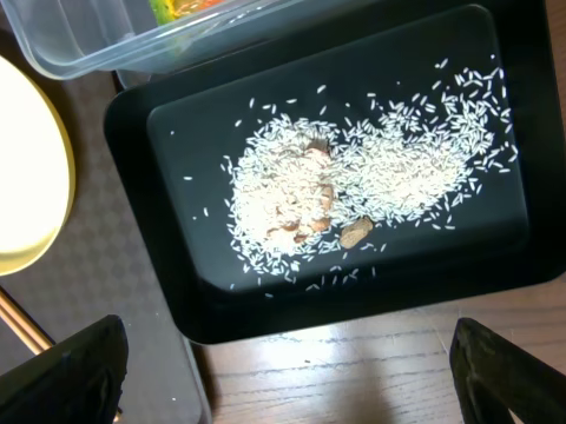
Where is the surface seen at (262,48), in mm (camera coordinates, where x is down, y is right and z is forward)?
(-104, -13, 243)

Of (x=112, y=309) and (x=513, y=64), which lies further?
(x=112, y=309)

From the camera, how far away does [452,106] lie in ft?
0.824

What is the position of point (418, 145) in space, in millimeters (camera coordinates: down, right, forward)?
(-45, 92, 260)

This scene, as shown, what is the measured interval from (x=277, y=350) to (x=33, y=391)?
267 mm

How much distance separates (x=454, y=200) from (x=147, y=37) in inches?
8.51

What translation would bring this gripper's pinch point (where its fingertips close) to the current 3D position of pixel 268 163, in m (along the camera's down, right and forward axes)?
(-0.069, -0.011, 0.179)

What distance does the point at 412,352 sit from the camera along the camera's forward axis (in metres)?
0.301

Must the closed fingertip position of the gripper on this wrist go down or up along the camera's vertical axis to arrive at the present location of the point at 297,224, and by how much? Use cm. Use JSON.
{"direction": "up", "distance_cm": 2.5}

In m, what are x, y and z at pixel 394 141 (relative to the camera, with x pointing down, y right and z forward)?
(-0.048, 0.076, 0.261)

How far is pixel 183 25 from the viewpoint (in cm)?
17.3

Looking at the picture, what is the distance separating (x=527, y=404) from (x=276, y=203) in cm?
21.5

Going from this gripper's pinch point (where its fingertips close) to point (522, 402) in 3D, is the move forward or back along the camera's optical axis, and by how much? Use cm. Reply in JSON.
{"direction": "back", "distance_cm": 2.1}

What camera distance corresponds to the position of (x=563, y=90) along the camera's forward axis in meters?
0.242

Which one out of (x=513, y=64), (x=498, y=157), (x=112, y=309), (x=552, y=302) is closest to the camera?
(x=513, y=64)

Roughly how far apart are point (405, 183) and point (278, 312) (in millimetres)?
135

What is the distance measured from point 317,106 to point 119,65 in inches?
5.01

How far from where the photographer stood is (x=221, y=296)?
0.312 m

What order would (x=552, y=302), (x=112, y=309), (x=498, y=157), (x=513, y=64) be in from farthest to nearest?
1. (x=112, y=309)
2. (x=552, y=302)
3. (x=498, y=157)
4. (x=513, y=64)

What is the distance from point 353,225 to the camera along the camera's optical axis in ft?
0.912

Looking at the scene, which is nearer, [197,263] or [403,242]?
[403,242]

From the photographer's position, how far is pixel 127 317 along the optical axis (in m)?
0.329

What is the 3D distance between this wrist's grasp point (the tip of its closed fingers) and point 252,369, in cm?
25.3

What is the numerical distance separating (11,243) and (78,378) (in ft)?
1.022

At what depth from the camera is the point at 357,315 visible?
266mm

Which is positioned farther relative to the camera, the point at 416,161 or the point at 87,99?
the point at 87,99

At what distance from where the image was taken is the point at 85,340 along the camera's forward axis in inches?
3.32
